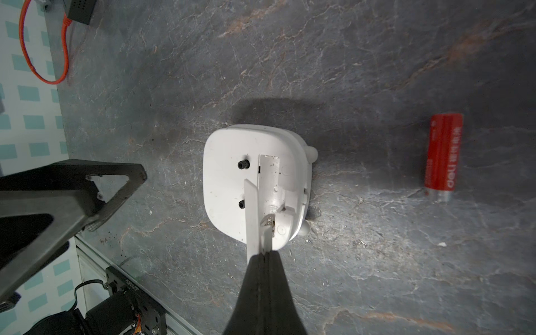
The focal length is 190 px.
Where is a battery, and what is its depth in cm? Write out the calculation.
Location: (442, 157)
Opposite edges: (439, 200), (447, 113)
Apparent span = √((447 - 439)² + (200 - 113)²) = 87 px
Physical span ≈ 4.7 cm
Depth = focal length · physical span / apparent span = 190 · 4.7 / 87 = 10.3 cm
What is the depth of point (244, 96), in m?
0.18
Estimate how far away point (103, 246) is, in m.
0.43
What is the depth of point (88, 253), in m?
0.49
